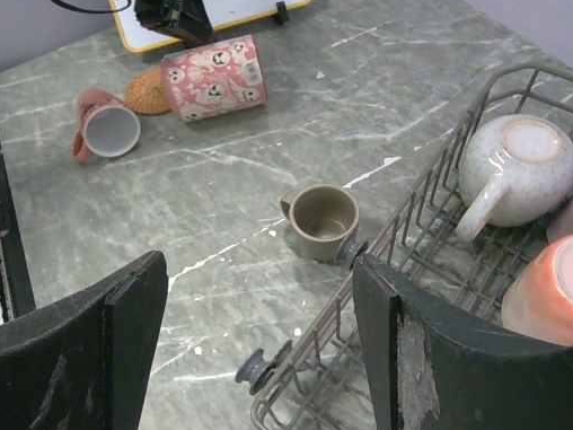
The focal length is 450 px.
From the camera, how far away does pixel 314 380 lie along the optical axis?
39.1 cm

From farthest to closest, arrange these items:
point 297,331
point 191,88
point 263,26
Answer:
1. point 263,26
2. point 191,88
3. point 297,331

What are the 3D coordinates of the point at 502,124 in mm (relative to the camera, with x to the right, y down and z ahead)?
(195, -82, 401)

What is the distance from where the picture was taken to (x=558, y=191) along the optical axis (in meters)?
0.382

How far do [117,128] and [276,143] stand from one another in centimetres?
19.8

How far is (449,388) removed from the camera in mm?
75

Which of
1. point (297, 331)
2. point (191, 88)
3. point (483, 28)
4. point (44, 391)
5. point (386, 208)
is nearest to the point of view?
point (44, 391)

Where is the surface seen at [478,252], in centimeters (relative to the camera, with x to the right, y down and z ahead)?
(19.0, 3.7, 44.2)

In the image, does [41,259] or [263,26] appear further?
[263,26]

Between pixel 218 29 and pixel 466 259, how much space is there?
50.6cm

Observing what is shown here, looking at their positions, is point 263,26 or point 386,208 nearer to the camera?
point 386,208

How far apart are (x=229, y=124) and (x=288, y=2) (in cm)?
23.8

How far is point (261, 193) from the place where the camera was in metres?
0.510

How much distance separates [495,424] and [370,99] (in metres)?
0.551

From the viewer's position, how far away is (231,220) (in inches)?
19.41

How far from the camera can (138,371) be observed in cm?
11.9

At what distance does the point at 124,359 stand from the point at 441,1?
2.409 ft

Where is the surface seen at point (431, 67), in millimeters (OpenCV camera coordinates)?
(197, -201, 601)

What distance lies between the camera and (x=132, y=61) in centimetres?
67.8

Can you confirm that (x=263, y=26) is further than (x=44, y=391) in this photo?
Yes

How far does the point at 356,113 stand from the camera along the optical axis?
1.853ft

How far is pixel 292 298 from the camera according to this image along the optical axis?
0.435 m

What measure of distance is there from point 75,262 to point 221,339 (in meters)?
0.195
